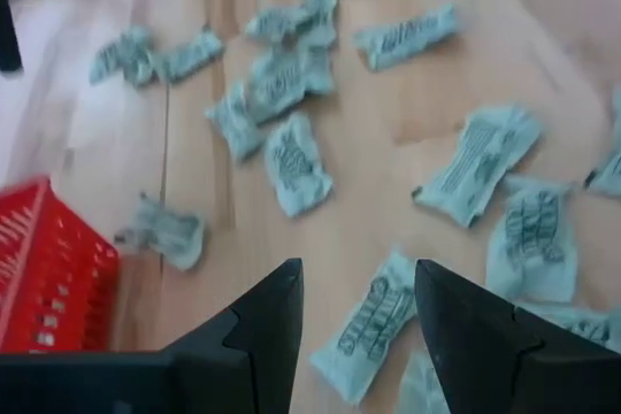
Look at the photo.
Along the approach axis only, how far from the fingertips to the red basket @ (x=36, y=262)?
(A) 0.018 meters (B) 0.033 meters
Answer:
(B)
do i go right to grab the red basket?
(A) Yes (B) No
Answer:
(B)
